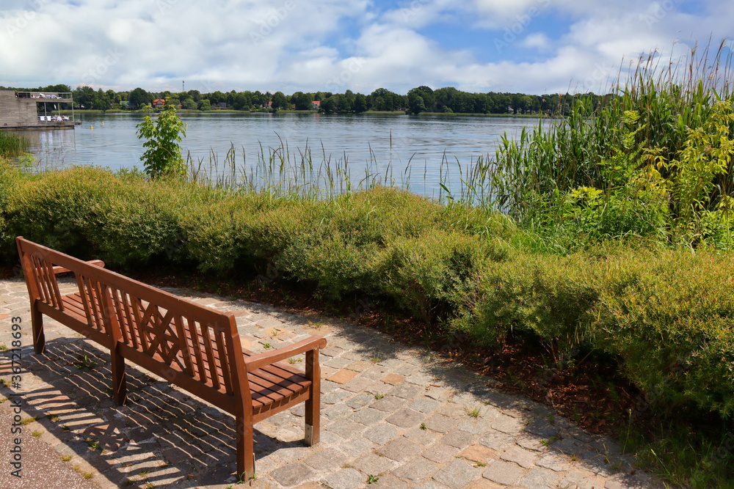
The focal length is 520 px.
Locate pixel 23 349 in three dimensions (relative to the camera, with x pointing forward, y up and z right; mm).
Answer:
(4367, -890, -2916)

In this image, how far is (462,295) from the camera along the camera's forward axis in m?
4.20

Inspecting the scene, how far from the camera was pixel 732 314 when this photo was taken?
2791mm

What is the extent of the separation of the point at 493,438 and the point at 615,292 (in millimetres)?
1198

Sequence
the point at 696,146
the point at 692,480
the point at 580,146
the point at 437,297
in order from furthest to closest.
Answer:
the point at 580,146
the point at 696,146
the point at 437,297
the point at 692,480

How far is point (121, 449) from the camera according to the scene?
2953 mm

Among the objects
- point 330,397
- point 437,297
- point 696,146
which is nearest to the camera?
point 330,397

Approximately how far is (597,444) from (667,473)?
40 centimetres

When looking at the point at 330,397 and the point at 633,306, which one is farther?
the point at 330,397

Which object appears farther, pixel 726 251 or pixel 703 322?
pixel 726 251

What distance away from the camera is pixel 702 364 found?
2.71m

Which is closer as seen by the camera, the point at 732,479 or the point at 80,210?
the point at 732,479

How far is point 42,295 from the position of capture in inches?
169

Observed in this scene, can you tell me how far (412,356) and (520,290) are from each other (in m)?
1.11

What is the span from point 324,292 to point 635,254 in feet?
9.70

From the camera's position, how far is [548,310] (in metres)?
3.58

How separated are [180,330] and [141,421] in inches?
36.0

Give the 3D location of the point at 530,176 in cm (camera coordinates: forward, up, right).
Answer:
(684, 91, 217)

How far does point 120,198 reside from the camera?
260 inches

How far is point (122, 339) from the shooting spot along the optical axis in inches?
135

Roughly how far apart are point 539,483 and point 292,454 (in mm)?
1353

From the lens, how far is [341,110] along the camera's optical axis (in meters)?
58.1

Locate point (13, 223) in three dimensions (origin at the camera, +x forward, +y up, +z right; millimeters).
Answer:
(6996, 289, -4800)
